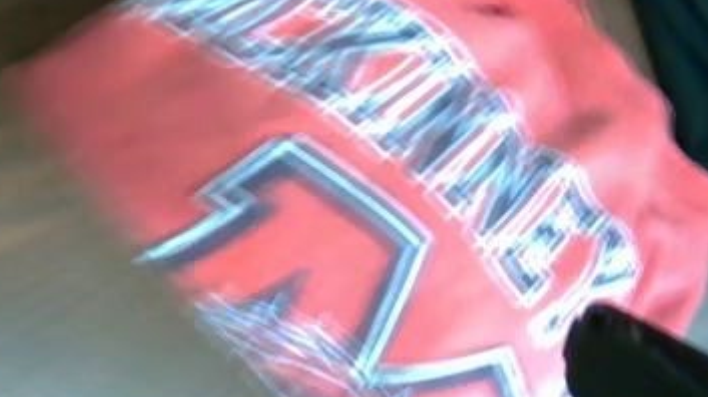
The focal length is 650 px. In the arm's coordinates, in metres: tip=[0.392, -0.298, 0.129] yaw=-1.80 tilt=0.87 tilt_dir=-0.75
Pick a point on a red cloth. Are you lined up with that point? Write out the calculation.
Red cloth: pixel (354, 119)
Going straight down, the gripper lands at: (44, 308)
Error right in the picture ≈ 0.067 m
Error up in the picture ≈ 0.056 m
Picture right, in the arm's axes = (cos(yaw), sin(yaw)) = (cos(-1.80), sin(-1.80)) = (-0.227, -0.974)
Picture up, in the arm's axes = (-sin(yaw), cos(yaw)) = (0.974, -0.227)
Move = error right * picture right + error up * picture up = 0.067 * (-0.227, -0.974) + 0.056 * (0.974, -0.227) = (0.039, -0.078) m
Goal = tip + move = (0.392, -0.298) + (0.039, -0.078) = (0.431, -0.376) m
Distance to move = sqrt(0.039^2 + (-0.078)^2) = 0.087 m
Lined up (within 0.02 m)? 0.087 >= 0.02, so no
